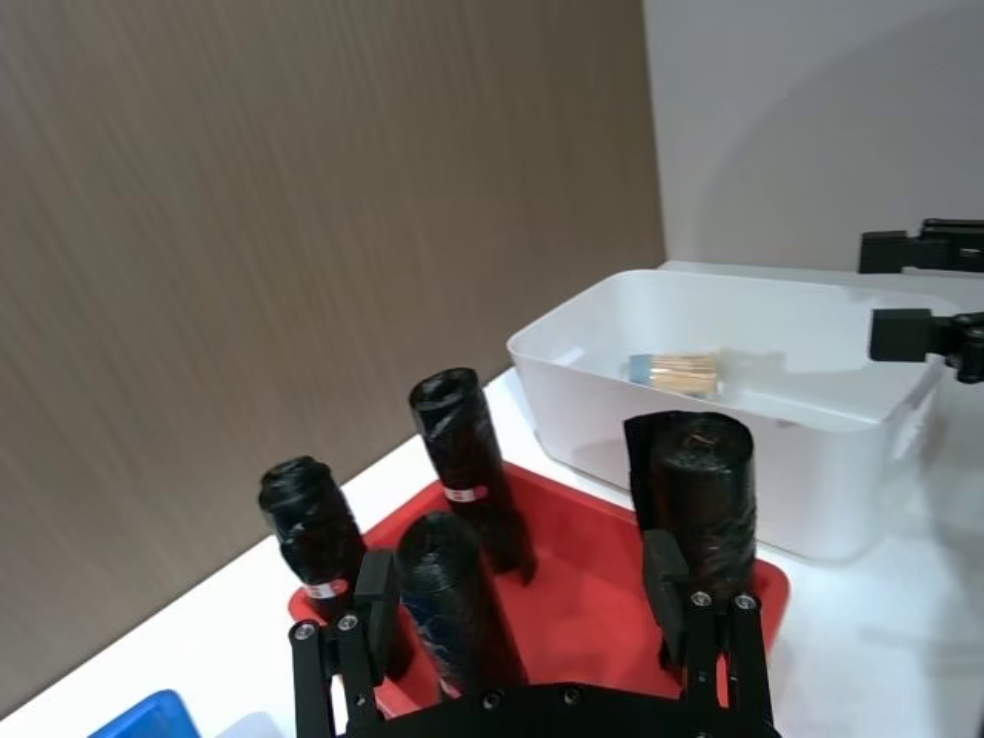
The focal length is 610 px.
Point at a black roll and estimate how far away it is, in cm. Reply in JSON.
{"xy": [449, 406], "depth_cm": 36.3}
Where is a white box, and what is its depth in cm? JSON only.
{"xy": [821, 483], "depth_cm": 35.1}
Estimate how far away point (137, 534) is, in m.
0.473
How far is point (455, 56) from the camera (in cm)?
61.3
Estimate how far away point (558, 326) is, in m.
0.571
